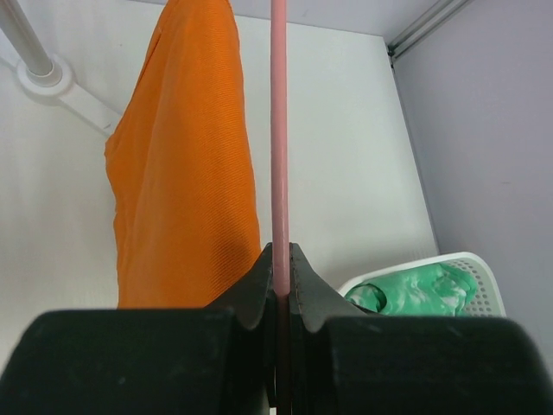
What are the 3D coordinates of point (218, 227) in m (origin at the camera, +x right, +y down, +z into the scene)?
(-0.031, 0.010, 0.165)

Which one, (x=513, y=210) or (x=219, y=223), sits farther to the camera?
(x=513, y=210)

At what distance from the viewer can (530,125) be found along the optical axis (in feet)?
1.78

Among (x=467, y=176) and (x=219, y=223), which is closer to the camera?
(x=219, y=223)

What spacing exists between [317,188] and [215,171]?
0.40 m

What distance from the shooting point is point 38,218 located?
0.39 metres

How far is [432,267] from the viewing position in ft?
1.73

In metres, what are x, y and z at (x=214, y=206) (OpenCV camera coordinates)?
(-0.033, -0.001, 0.168)

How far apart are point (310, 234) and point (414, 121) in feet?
1.27

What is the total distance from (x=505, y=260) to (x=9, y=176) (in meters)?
0.76

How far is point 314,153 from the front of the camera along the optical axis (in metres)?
0.57

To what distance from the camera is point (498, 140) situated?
587mm

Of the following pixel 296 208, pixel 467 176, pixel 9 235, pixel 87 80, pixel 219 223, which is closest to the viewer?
pixel 219 223

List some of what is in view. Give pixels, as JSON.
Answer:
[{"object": "orange trousers", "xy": [185, 173]}, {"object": "pink hanger bar", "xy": [279, 130]}]

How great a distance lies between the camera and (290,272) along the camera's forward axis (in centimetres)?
10.8

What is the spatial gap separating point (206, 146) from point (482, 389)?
0.16 m

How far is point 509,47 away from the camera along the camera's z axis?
55.6cm

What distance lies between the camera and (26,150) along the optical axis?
1.306ft
